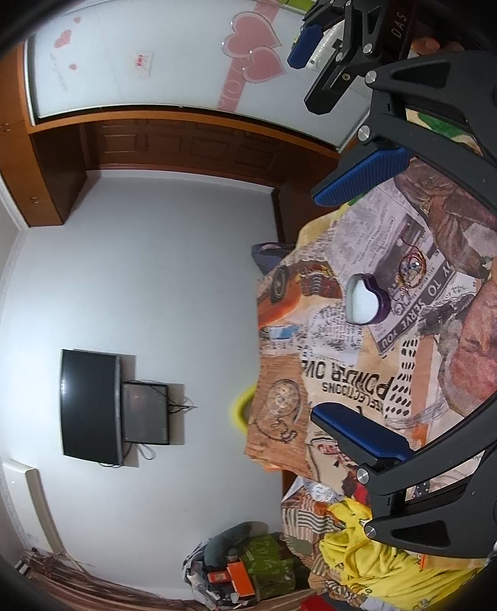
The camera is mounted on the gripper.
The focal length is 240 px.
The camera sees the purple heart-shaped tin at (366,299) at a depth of 0.40 m.
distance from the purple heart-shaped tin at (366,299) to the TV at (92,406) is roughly 1.51 m
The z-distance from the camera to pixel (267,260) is 1.67 m.
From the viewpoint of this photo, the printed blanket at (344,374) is 0.43 m away.
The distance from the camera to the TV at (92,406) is 1.11 m.
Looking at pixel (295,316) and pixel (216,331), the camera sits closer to pixel (295,316).
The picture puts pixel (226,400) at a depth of 1.45 m.
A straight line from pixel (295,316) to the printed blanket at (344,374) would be 0.36 m long.
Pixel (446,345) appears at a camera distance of 0.21 m.
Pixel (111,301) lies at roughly 1.45 m from the camera.
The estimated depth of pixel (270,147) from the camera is 1.72 m.
